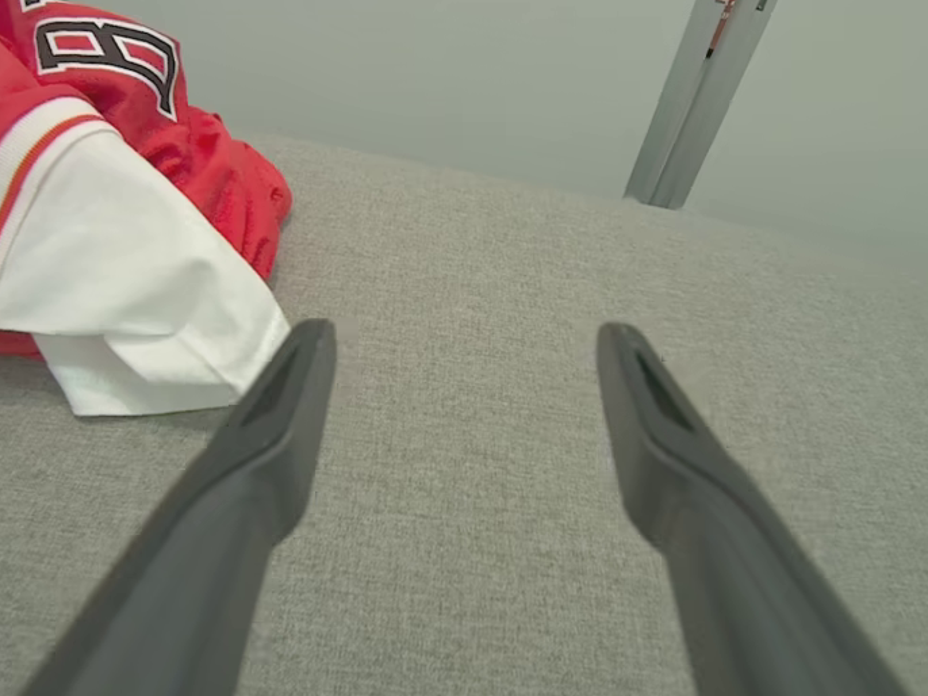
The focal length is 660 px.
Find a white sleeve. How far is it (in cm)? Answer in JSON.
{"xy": [129, 290], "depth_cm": 21.4}
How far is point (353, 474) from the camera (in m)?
0.230
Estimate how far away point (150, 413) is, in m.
0.237
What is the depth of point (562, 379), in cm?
28.5
